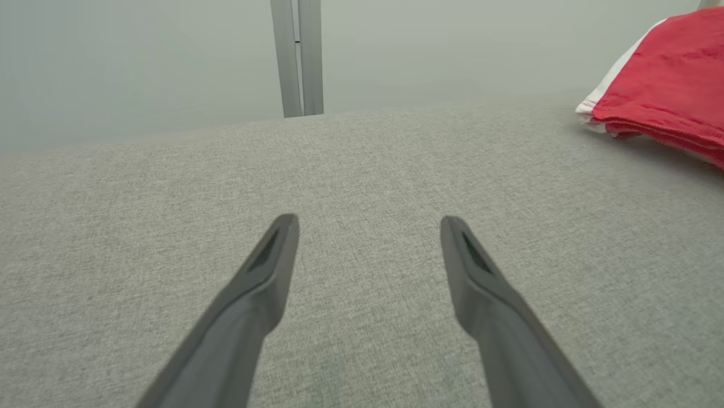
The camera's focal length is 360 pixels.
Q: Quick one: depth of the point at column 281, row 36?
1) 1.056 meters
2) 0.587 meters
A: 2)
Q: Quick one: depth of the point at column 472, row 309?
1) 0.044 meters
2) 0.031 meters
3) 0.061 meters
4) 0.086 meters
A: 4)
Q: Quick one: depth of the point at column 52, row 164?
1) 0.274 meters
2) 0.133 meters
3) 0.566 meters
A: 1)
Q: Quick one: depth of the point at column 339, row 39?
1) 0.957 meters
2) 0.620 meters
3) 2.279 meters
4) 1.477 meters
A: 2)
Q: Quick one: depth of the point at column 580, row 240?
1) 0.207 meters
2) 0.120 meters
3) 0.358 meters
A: 1)
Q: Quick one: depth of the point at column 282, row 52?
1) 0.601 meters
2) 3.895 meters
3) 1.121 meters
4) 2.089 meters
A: 1)
